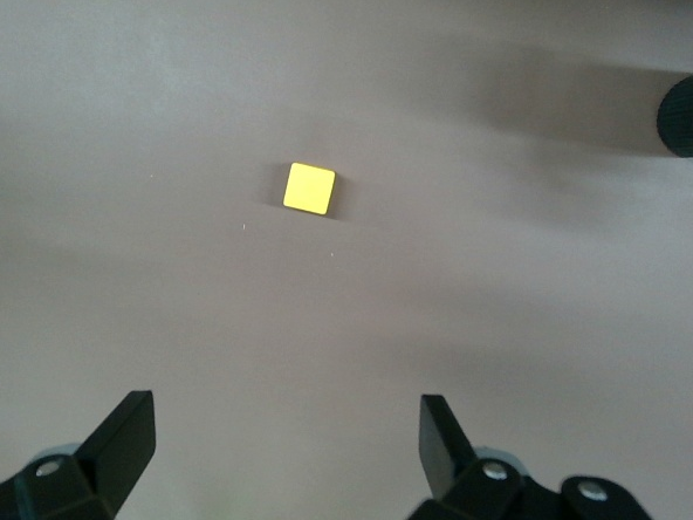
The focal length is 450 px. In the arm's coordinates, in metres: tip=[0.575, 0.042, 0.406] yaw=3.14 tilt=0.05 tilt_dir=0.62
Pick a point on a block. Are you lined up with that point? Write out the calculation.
Block: at (309, 183)
Spot straight below the gripper: (324, 239)
Offset right in the picture: about -0.014 m
Offset up in the picture: about 0.072 m
Picture right, in the arm's axes = (cos(yaw), sin(yaw)) = (cos(3.14), sin(3.14)) = (-1.000, 0.002)
Picture up, in the arm's axes = (-sin(yaw), cos(yaw)) = (-0.002, -1.000)
Move = offset right * picture right + offset up * picture up = -0.014 * (-1.000, 0.002) + 0.072 * (-0.002, -1.000) = (0.014, -0.072) m
Target = tip + move = (0.575, 0.042) + (0.014, -0.072) = (0.589, -0.030) m
Length of the move = sqrt(0.014^2 + (-0.072)^2) = 0.073 m
Lined up (within 0.02 m)? 0.073 >= 0.02, so no
